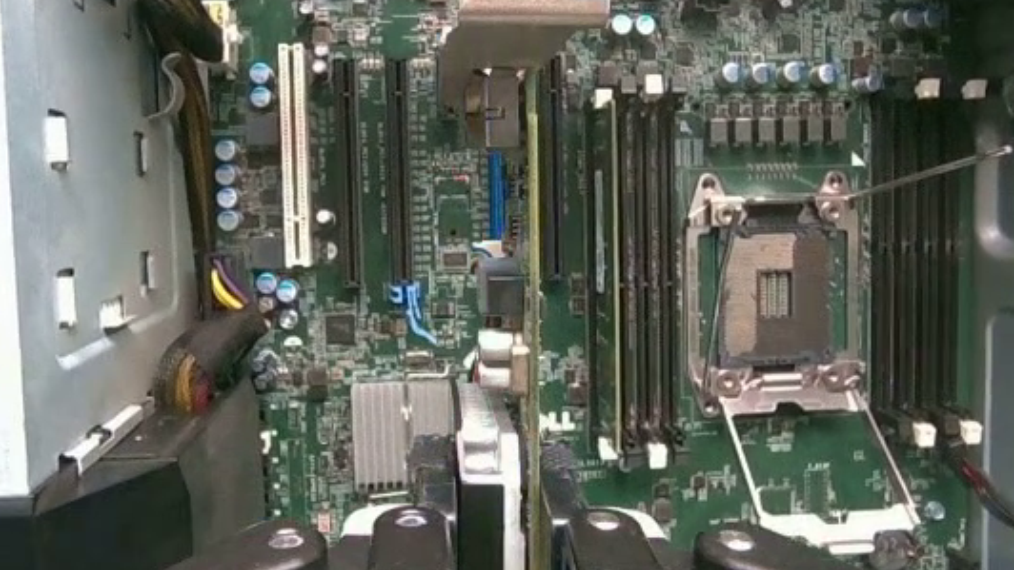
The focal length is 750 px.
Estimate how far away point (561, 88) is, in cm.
30.2
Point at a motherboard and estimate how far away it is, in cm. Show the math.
Pixel: (750, 317)
Edge pixels: (219, 242), (966, 249)
Apparent span = sqrt((966 - 219)**2 + (249 - 242)**2) = 747 px
Actual span ~ 31.7 cm
Distance from the camera = focal length * actual span / apparent span = 750 * 31.7 / 747 = 31.8 cm
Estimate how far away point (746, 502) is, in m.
0.32
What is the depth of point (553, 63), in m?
0.30
